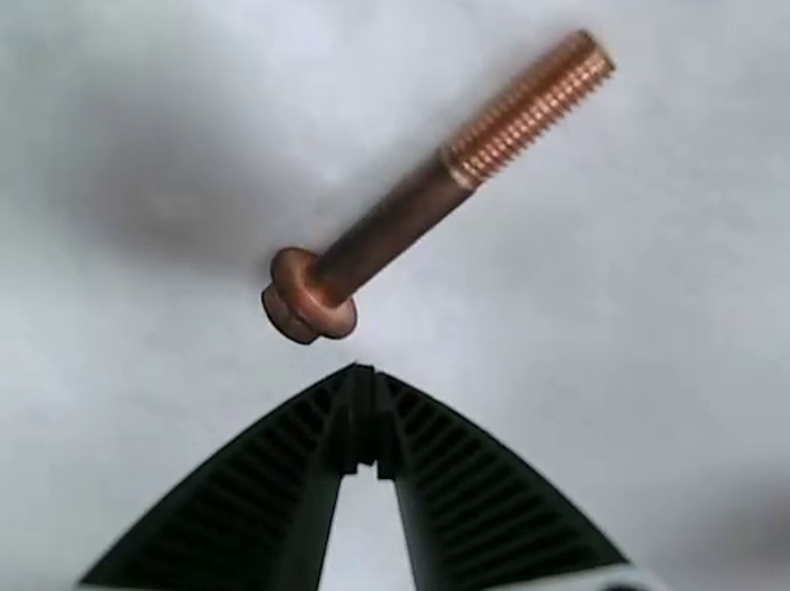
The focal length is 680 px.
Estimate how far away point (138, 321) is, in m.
0.15
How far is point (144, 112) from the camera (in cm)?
12.3
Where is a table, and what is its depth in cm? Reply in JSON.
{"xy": [713, 427], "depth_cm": 16.3}
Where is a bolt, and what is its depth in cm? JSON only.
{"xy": [432, 191], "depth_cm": 12.5}
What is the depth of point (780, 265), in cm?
13.4
